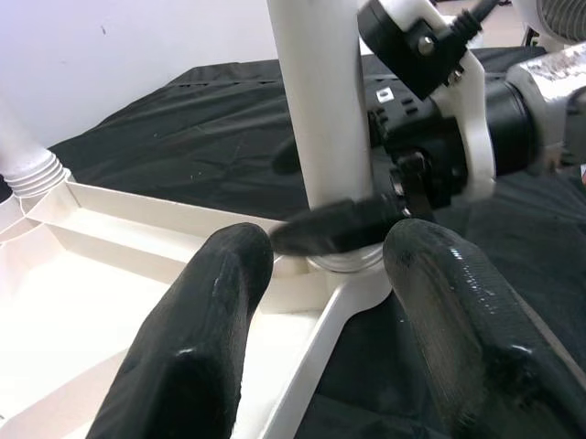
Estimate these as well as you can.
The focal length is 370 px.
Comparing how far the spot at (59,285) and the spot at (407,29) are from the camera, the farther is the spot at (59,285).
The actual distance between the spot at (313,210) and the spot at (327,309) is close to 5.7 centimetres.
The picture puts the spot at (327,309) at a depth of 20.6 centimetres.
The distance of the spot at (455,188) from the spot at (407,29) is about 7.8 centimetres.
